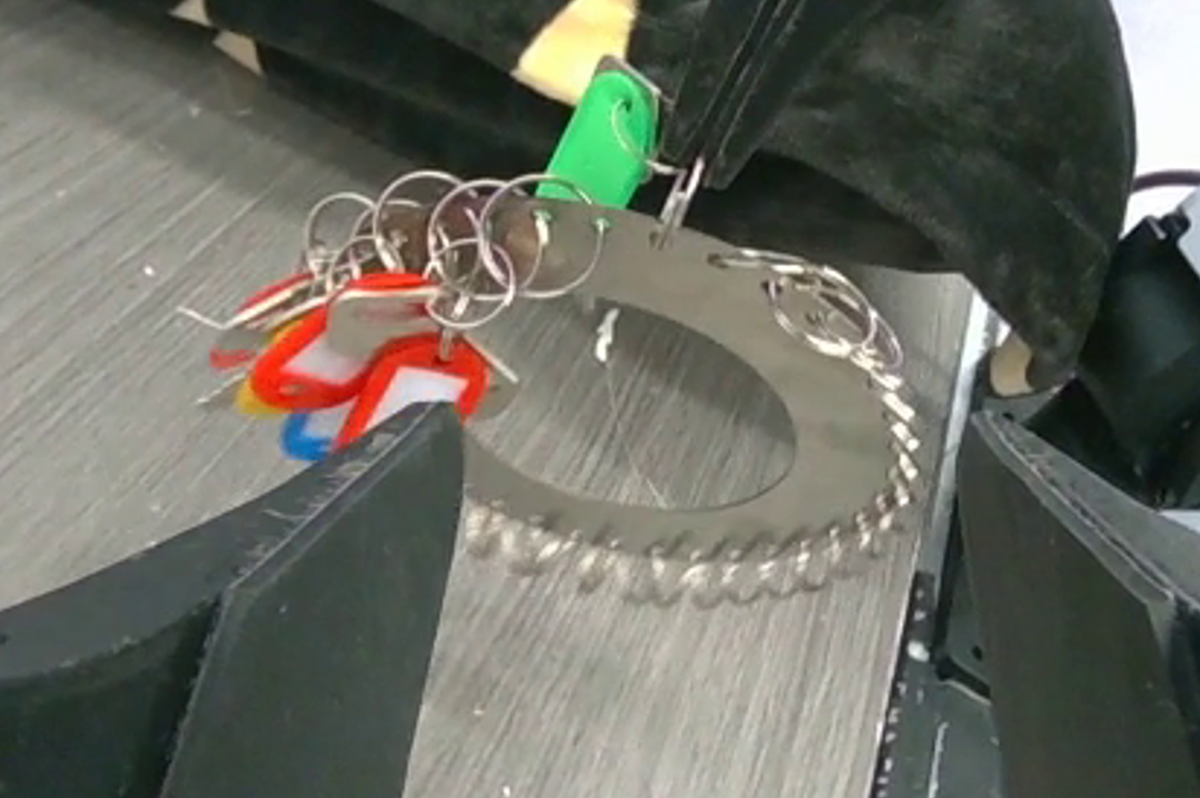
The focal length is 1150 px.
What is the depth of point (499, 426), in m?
0.40
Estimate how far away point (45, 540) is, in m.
0.30
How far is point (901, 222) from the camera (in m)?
0.42
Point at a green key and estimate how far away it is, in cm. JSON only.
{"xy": [610, 138], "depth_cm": 20.7}
